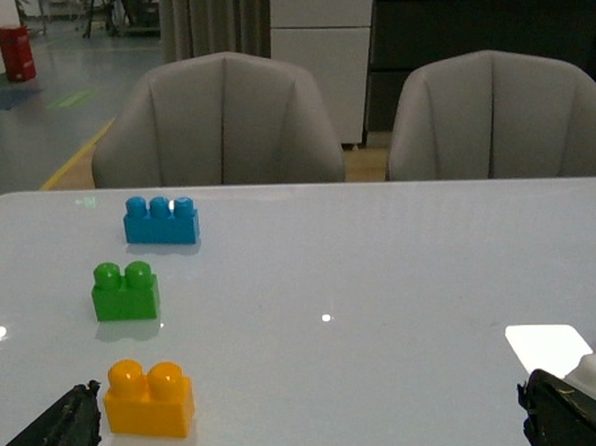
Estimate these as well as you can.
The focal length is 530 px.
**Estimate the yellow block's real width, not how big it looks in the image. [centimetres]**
6.9

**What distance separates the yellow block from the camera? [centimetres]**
39.8

